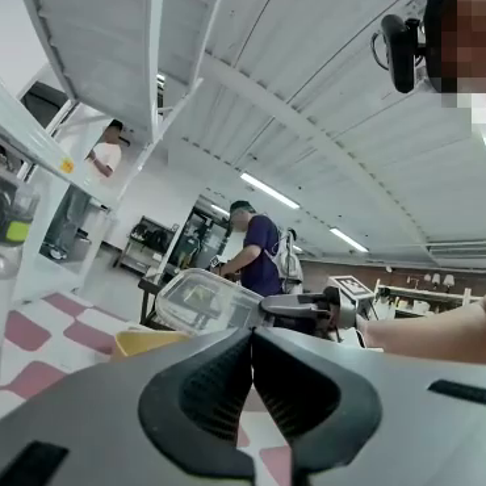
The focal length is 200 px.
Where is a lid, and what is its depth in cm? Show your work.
Pixel: (205, 302)
Edge pixels: (155, 302), (259, 302)
Size in pixels = 259 - 155 = 104 px
True size: about 15.4 cm
Depth = focal length * true size / size in pixels = 200 * 15.4 / 104 = 29.6 cm
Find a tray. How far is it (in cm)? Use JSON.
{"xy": [141, 344], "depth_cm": 26.0}
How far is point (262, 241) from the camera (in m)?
1.091
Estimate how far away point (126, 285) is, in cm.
297.6
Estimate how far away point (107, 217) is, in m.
0.882
